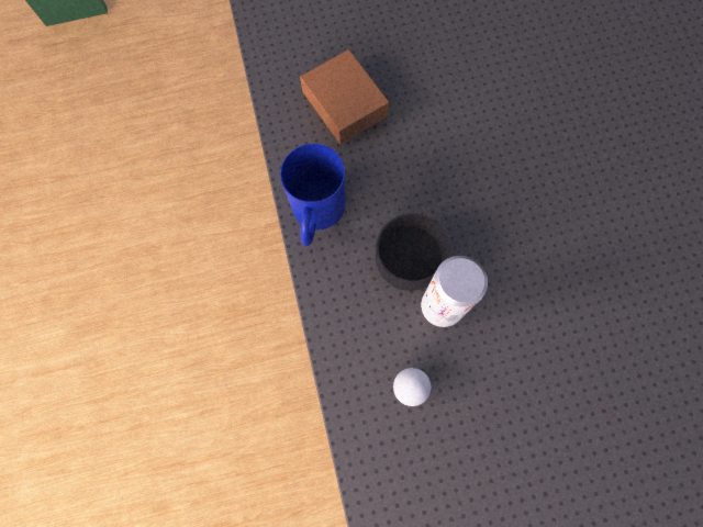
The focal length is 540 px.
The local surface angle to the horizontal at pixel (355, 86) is 0°.
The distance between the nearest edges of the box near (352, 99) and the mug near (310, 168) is 0.055 m.
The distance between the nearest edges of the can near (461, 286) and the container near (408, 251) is 0.004 m.
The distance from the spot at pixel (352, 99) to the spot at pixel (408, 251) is 0.214 m.
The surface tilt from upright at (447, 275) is 90°.
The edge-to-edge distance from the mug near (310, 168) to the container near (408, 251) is 0.058 m.
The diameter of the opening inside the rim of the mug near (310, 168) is 0.071 m.
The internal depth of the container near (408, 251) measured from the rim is 0.038 m.
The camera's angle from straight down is 16°.
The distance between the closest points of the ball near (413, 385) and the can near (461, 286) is 0.059 m.
